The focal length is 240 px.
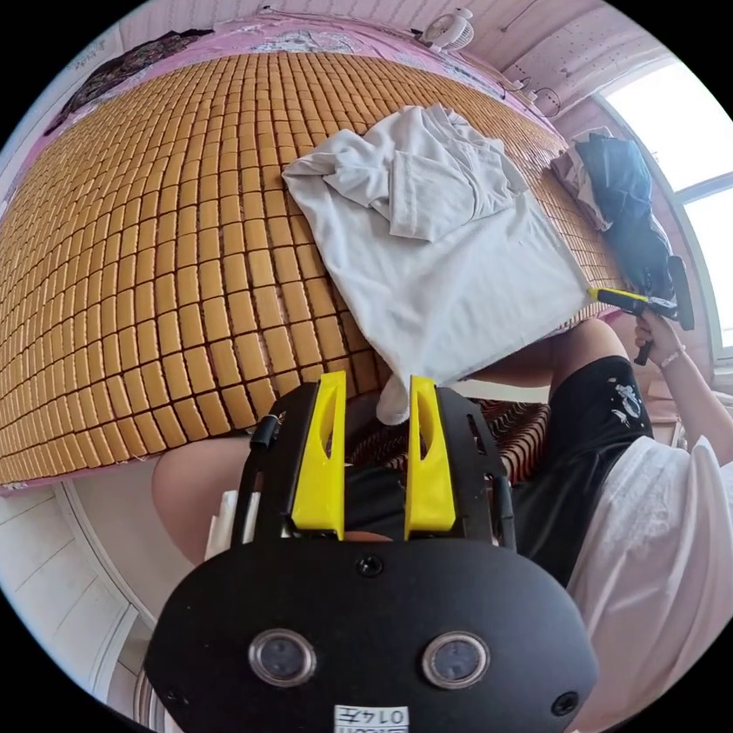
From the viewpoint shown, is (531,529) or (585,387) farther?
(585,387)

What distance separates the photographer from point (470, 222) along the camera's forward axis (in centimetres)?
33.1

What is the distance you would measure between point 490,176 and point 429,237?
240 millimetres

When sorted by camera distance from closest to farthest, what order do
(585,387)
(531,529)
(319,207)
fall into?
1. (531,529)
2. (319,207)
3. (585,387)

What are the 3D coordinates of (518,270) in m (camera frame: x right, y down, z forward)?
(0.262, -0.169, 0.356)

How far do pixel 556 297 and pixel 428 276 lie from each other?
29.8 cm

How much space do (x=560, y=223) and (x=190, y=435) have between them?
2.818 feet

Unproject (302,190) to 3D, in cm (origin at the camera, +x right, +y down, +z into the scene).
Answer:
(-8.3, -21.8, 25.5)

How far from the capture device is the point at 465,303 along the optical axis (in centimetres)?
31.0

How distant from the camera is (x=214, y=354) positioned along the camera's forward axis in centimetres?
21.6

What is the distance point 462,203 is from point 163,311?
1.346ft

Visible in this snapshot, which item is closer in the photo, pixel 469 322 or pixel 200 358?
pixel 200 358

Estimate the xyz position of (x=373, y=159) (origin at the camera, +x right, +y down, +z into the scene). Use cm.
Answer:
(0.5, -27.6, 25.9)

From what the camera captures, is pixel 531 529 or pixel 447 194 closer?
pixel 531 529

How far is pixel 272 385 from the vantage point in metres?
0.23

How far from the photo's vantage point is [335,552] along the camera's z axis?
0.156ft

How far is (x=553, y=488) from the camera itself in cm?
22.3

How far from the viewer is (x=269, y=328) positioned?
236mm

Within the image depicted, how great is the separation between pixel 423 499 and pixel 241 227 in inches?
12.04

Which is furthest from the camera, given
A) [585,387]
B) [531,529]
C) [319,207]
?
[585,387]

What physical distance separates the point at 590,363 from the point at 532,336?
19.5 centimetres

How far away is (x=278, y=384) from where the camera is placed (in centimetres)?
23.6

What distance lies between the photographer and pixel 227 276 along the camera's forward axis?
0.23 meters
